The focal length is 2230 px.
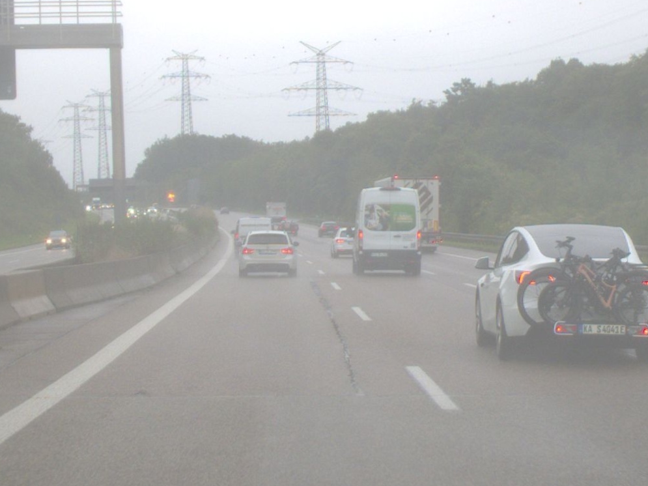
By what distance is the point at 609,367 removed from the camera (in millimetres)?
23359

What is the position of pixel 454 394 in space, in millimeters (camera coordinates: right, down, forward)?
(1227, 1411, 20965)

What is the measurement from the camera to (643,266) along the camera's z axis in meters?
24.0

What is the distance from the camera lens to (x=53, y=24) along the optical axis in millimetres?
64148

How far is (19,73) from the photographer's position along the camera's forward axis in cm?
6556

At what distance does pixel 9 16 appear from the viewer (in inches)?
2574

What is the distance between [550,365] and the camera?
23539mm

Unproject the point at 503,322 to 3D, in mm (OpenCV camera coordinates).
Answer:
(1909, 834, 23764)

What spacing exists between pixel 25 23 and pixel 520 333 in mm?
43503

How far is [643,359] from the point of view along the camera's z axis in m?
23.3

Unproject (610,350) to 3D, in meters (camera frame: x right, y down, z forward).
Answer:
(3.01, 1.12, 23.49)

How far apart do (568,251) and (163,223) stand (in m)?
36.8

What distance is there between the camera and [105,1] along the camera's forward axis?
64.3 meters

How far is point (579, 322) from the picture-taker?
2402 cm

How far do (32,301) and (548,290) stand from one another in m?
14.9
